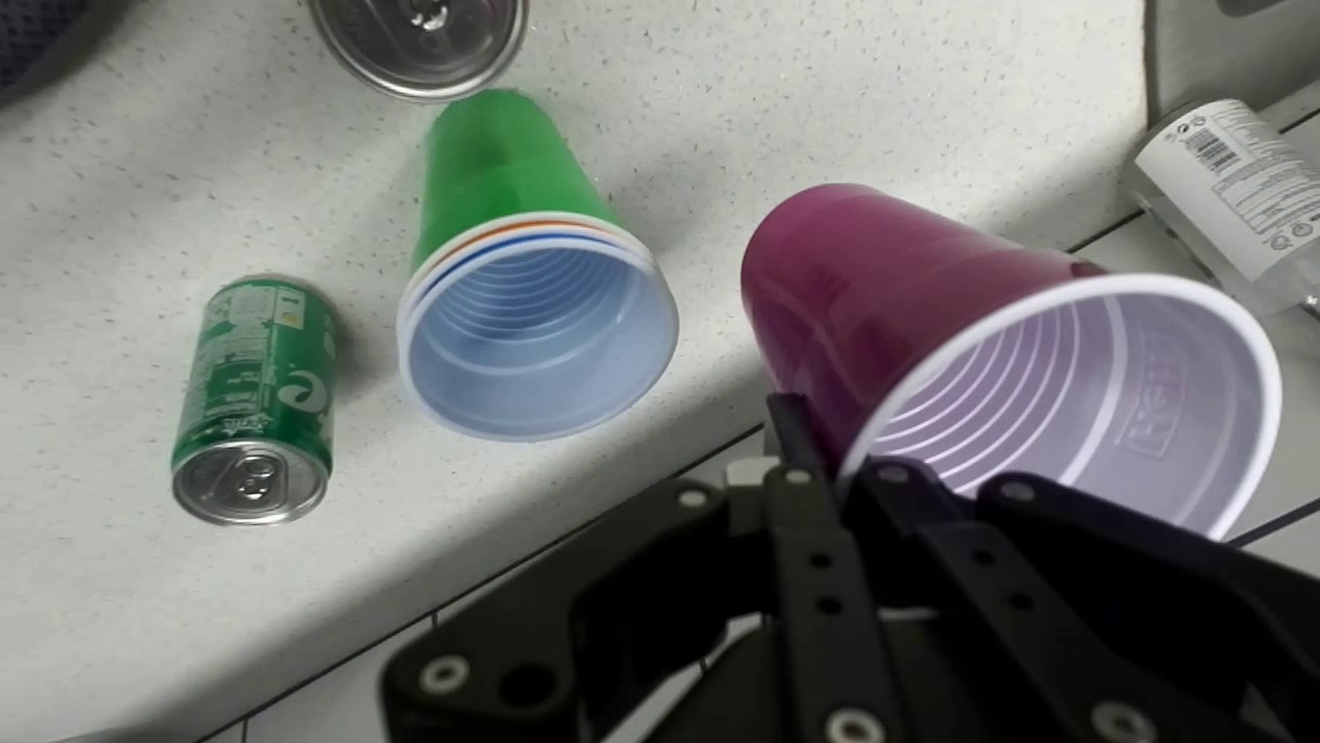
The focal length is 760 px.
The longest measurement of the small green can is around 4.4 in.
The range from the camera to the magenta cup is 6.2 in.
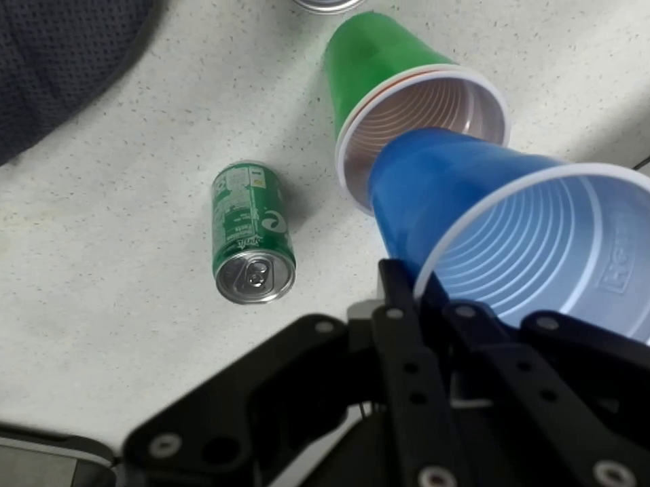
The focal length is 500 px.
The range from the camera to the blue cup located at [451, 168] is 6.5 in.
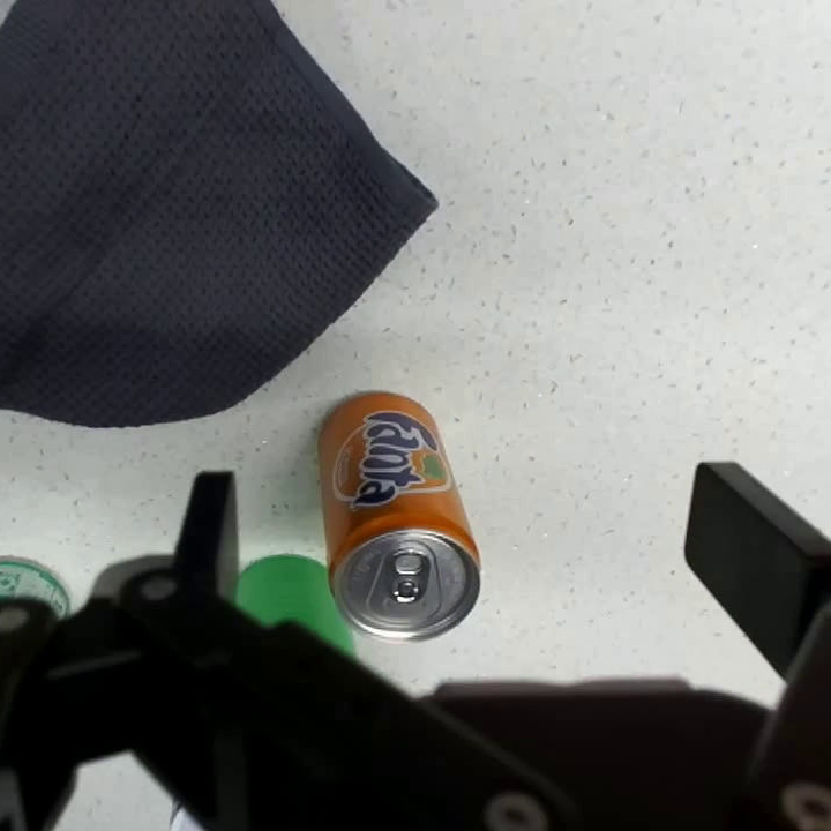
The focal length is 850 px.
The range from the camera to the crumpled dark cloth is 11.8 in.
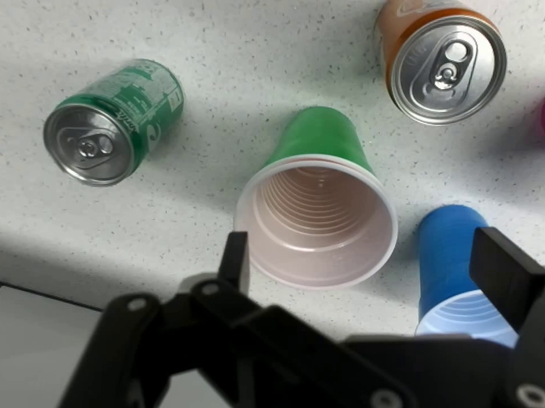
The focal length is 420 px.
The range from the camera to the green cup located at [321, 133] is 10.1 in.
